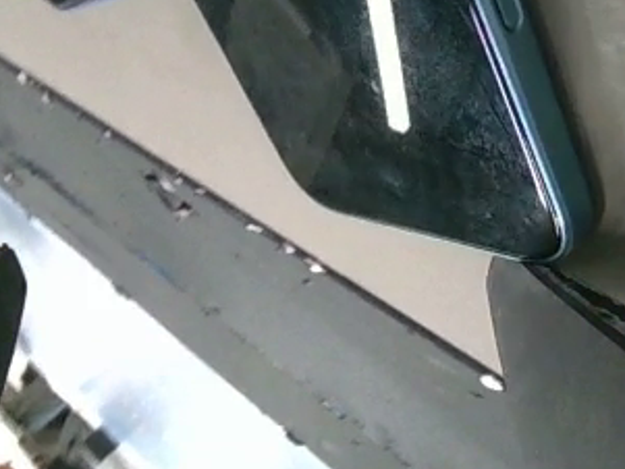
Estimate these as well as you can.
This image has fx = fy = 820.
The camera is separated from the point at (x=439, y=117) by 12.8 centimeters.
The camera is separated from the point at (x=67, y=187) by 33.8 centimeters.
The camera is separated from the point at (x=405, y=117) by 13.4 centimeters.
